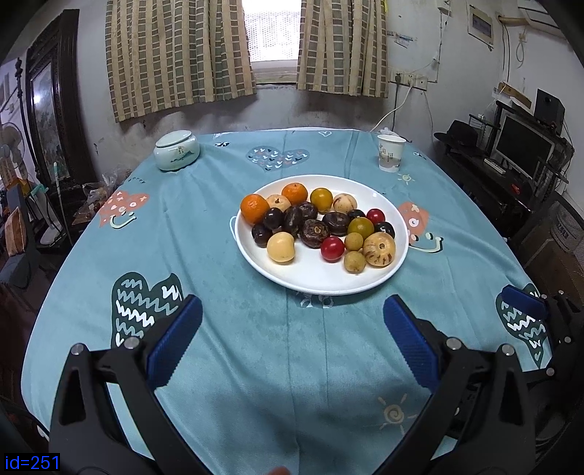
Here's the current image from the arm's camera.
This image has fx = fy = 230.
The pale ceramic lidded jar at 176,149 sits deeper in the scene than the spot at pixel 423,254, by 20 cm.
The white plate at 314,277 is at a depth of 28 cm.
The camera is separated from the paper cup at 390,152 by 47 cm.
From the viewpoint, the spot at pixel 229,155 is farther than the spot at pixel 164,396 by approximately 40 cm.
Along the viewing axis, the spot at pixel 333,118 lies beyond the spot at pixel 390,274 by 86 cm.
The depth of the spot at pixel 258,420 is 15 cm.
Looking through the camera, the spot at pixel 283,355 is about 21 cm away.
